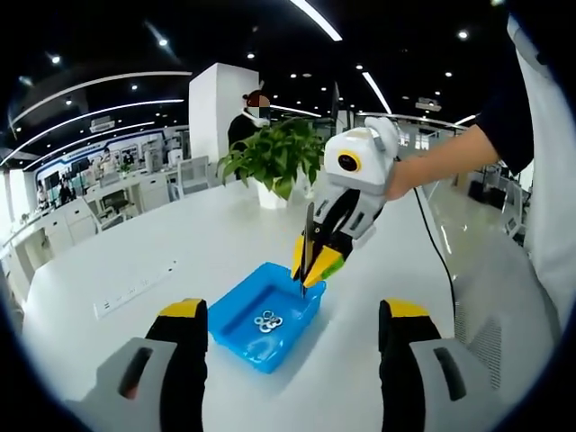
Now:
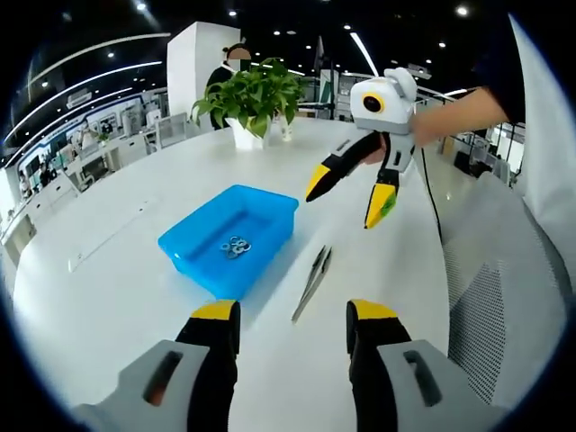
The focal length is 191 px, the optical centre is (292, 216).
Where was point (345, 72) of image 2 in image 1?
[359, 112]
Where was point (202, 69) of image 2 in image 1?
[222, 112]
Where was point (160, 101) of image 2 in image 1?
[181, 138]
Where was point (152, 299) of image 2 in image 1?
hidden
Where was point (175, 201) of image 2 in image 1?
[204, 265]
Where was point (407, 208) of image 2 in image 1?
[424, 271]
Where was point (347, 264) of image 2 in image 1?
[367, 336]
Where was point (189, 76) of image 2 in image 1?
[210, 118]
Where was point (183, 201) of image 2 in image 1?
[212, 266]
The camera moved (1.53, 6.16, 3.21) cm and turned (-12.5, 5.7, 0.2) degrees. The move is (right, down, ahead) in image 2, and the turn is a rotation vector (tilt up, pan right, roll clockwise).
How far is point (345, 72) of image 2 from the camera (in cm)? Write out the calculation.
In image 1: (359, 112)
Lens distortion: too large to triangulate
Depth by eye ~ 418.1 cm
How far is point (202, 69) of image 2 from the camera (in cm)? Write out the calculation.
In image 1: (222, 112)
Lens distortion: too large to triangulate
Depth by eye ~ 211.4 cm
